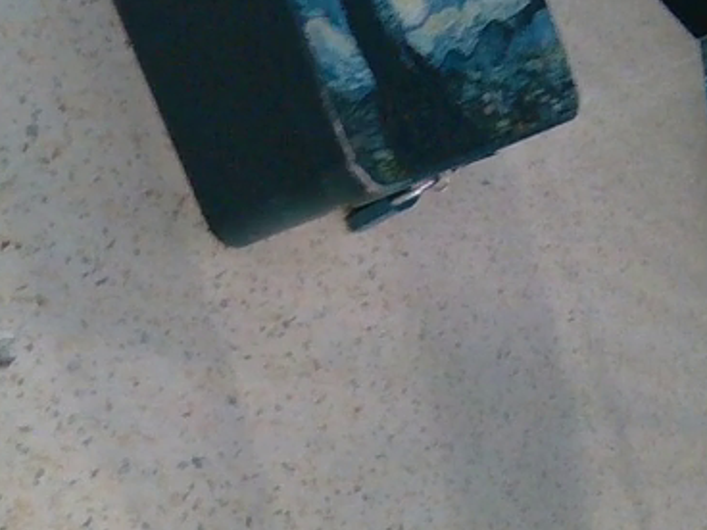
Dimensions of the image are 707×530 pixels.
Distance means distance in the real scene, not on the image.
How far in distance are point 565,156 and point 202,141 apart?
310 millimetres

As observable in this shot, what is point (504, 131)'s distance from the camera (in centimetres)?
29.3

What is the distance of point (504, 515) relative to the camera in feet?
1.178

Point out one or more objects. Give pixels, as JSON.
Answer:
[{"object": "padlock", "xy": [390, 206]}]

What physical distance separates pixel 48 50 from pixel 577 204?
1.161ft

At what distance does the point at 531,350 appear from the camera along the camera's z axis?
414 mm

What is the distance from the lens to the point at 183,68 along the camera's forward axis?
0.254m

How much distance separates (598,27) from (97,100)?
0.459 meters

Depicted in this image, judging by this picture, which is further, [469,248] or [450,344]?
[469,248]

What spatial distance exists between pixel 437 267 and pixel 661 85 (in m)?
0.412

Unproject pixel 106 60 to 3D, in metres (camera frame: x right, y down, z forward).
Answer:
(-0.085, -0.070, 0.260)

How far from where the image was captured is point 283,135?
236mm

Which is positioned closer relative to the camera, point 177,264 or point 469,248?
point 177,264

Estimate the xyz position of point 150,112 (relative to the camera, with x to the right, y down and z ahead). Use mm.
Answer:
(-72, -54, 267)

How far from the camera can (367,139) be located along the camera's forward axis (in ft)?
0.755

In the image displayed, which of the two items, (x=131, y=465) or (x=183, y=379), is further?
(x=183, y=379)

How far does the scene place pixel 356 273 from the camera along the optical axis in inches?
12.80

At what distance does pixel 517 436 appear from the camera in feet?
1.260
